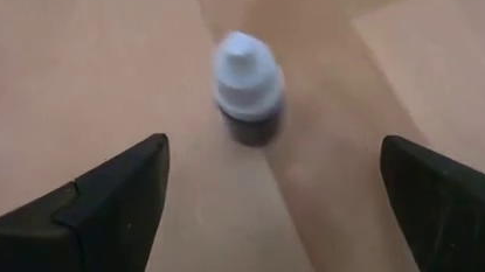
lateral offset of the small bottle at (249, 76) from the gripper fingers? Answer: left by 0.3 inches
Per the end effector's camera, does it need to go up or down to point at the small bottle at (249, 76)? Answer: up
